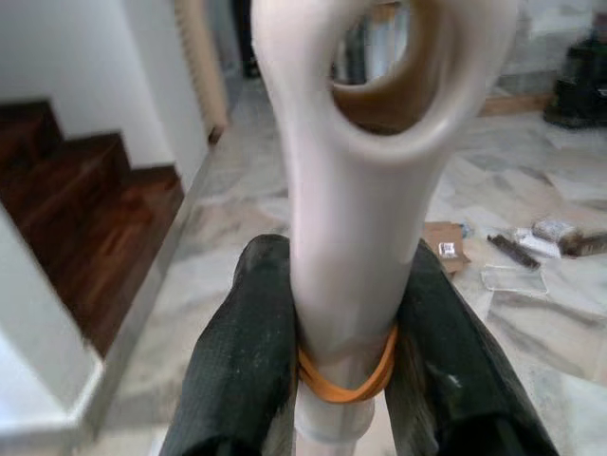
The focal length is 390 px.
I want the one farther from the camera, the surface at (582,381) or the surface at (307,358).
The surface at (582,381), I'd say.

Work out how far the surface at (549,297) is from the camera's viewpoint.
Around 43.3 in.

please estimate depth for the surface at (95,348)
37.7 in.

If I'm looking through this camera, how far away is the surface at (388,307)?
2.6 in.

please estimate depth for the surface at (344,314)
Approximately 2.6 in.

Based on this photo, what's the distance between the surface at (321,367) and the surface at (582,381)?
~42.8 in

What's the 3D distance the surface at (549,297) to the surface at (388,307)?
approx 49.2 in

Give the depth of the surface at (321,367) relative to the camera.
About 2.7 in from the camera.

